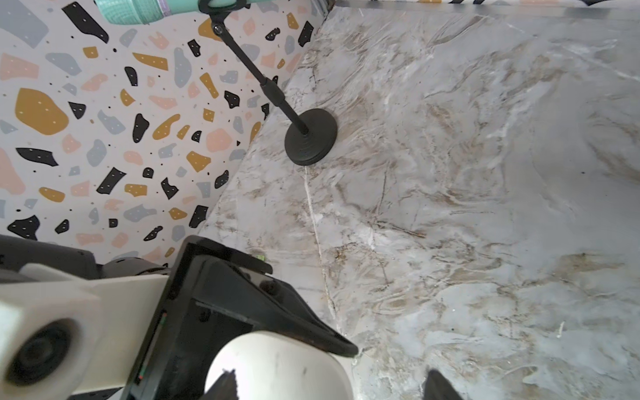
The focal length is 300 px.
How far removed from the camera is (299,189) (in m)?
0.567

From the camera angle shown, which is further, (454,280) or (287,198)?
(287,198)

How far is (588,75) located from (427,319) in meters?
0.379

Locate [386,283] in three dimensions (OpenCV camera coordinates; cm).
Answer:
(9.8, 11.6, 42.1)

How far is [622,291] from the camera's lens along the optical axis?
298 mm

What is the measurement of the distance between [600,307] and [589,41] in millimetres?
344

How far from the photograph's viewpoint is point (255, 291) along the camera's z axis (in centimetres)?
14.0

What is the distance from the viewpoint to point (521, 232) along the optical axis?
364mm

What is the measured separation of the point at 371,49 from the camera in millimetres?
612

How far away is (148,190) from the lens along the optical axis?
0.630m

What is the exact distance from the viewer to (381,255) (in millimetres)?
441

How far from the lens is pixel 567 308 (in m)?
0.314

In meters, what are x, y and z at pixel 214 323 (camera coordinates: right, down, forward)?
(-0.054, 0.060, 0.150)

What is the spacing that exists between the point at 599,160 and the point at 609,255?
0.112m

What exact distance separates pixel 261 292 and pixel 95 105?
0.558 meters

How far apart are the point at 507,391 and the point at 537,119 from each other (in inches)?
13.14

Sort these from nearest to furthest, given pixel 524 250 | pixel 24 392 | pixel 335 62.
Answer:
pixel 24 392 → pixel 524 250 → pixel 335 62

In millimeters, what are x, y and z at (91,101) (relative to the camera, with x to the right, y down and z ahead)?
(-385, -153, 524)

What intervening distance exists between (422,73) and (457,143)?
154 mm

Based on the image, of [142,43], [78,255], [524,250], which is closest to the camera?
[78,255]

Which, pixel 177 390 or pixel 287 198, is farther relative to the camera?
pixel 287 198

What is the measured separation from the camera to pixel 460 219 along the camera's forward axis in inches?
15.99

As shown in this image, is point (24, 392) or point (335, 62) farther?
point (335, 62)
